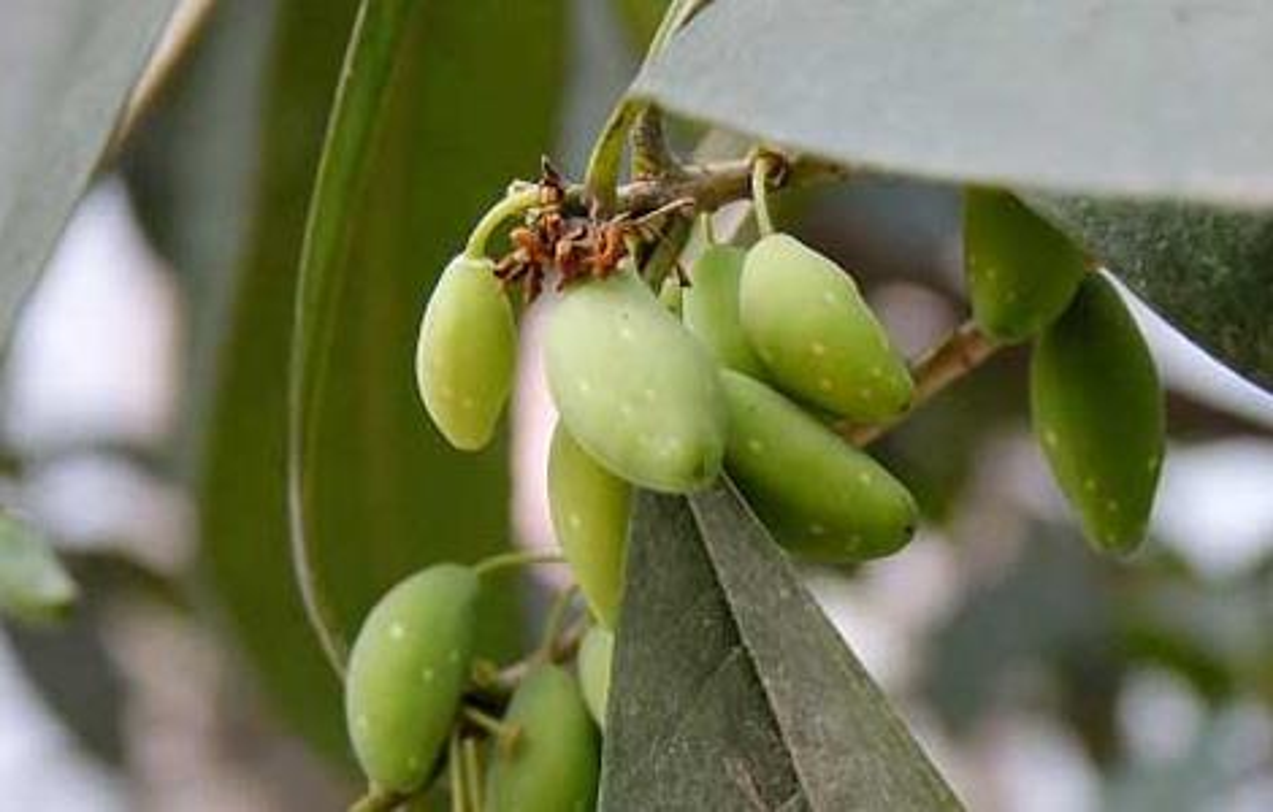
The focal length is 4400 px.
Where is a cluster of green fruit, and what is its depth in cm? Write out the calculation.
Pixel: (689, 399)
Edges: (418, 361), (895, 415)
Span in pixels = √((895 − 418)² + (415 − 361)²) = 480 px
Actual span ≈ 3.2 cm
Distance from the camera = focal length × actual span / span in pixels = 4400 × 3.2 / 480 = 29.3 cm
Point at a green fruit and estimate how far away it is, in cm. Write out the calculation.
Pixel: (1101, 415)
Edges: (1084, 282), (1117, 550)
Span in pixels = √((1117 − 1084)² + (550 − 282)²) = 270 px
Actual span ≈ 2.0 cm
Distance from the camera = focal length × actual span / span in pixels = 4400 × 2.0 / 270 = 32.6 cm
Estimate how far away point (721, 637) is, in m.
0.30
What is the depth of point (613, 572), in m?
0.30
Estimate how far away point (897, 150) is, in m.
0.24
